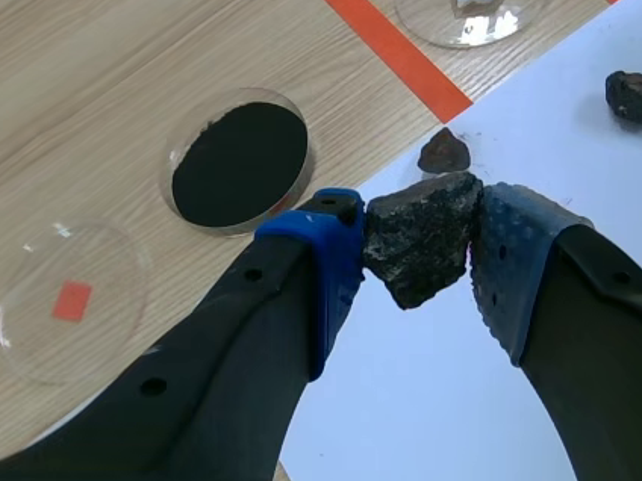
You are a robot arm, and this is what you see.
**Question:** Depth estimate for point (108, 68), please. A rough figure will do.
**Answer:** Depth: 40 cm.

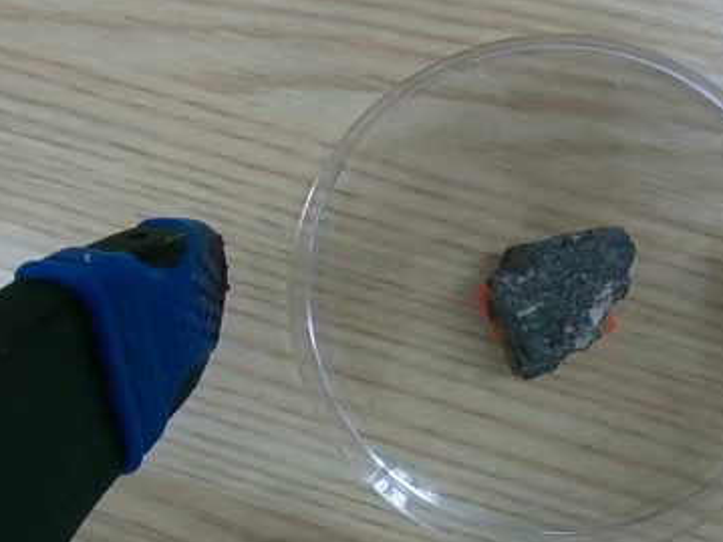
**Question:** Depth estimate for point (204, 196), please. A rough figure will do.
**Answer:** Depth: 16 cm.

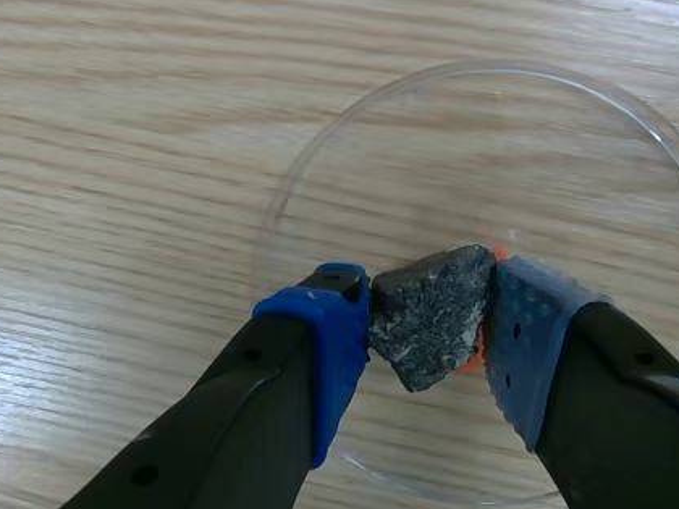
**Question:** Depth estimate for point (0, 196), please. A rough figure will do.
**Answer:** Depth: 14 cm.

